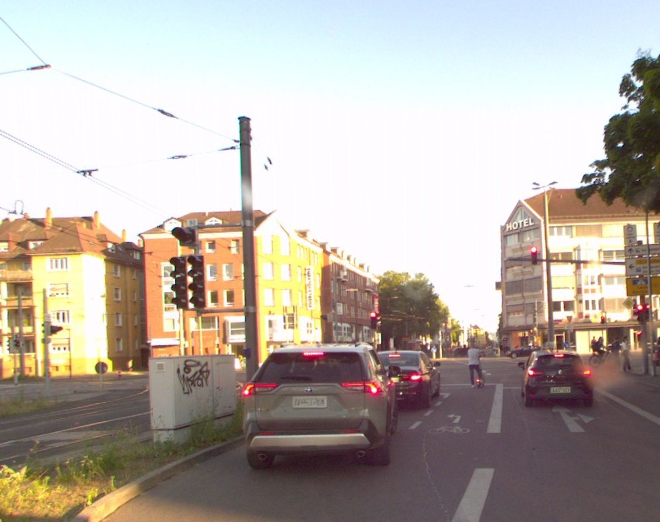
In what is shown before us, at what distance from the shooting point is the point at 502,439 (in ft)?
28.8

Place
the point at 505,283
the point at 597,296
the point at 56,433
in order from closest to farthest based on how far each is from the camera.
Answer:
the point at 56,433, the point at 597,296, the point at 505,283

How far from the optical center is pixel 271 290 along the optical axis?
74892 millimetres

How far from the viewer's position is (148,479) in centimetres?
699

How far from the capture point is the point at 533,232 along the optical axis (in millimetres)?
67238

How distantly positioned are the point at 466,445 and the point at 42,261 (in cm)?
7896

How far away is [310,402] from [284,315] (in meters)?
66.3

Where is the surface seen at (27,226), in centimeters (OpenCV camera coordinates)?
(-3954, -374, 9104)

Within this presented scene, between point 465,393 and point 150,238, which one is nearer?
point 465,393

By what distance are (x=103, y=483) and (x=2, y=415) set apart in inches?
511

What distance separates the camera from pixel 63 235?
81.8 m

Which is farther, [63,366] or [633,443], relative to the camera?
[63,366]

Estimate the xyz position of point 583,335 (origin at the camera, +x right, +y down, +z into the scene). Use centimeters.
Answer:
(3088, 867, 6315)

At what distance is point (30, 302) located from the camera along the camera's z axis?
3099 inches

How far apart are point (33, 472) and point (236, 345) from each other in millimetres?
66767

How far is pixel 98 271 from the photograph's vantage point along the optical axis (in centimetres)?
8137

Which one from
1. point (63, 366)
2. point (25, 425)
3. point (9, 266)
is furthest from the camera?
point (9, 266)

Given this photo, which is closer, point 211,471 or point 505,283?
point 211,471

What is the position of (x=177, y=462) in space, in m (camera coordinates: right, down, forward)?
(-2.01, 2.75, 8.15)

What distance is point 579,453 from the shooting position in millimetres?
7202

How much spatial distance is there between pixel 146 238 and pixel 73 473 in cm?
7123

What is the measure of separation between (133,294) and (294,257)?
24.9 metres

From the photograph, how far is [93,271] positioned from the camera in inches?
3151
